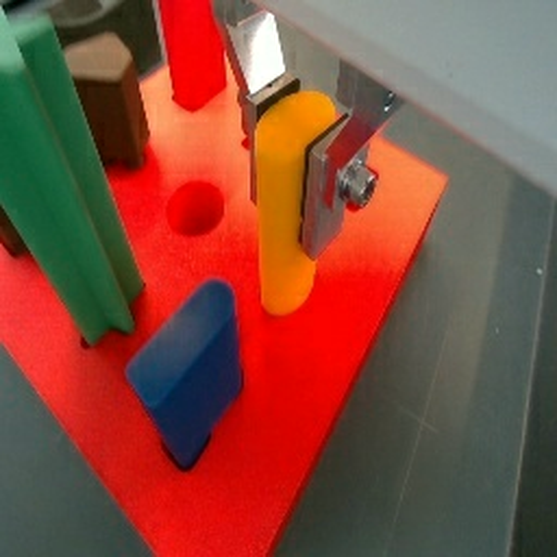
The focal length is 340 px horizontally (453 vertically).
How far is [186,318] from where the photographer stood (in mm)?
113

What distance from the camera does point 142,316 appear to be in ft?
0.57

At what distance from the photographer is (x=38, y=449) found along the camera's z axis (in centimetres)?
19.0

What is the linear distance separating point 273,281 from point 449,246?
17.5 cm

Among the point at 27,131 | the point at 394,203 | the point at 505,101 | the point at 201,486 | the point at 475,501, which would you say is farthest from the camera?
the point at 394,203

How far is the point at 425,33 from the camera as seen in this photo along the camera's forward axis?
0.199 ft

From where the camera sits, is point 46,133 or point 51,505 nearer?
point 46,133

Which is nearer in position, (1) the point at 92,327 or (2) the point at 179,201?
(1) the point at 92,327

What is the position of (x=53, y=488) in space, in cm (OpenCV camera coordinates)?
(-11.7, 8.3, 18.0)

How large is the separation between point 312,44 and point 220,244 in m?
0.31

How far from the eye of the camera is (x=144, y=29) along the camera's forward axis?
14.13 inches

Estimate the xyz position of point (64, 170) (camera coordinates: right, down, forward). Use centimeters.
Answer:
(-6.9, -2.7, 11.2)

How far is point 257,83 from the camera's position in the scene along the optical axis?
0.13 m

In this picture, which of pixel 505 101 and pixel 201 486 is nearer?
pixel 505 101

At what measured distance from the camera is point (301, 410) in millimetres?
153

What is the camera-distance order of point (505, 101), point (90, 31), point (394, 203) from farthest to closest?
1. point (90, 31)
2. point (394, 203)
3. point (505, 101)

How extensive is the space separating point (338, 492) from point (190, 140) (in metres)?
0.19

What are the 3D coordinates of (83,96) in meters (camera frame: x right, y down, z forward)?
(-0.106, -0.078, 0.190)

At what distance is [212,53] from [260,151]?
0.535 ft

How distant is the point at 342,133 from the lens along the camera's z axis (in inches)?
4.14

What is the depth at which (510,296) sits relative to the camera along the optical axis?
245mm

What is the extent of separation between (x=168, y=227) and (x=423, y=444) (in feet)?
0.58

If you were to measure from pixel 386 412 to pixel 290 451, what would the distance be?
8.5 cm
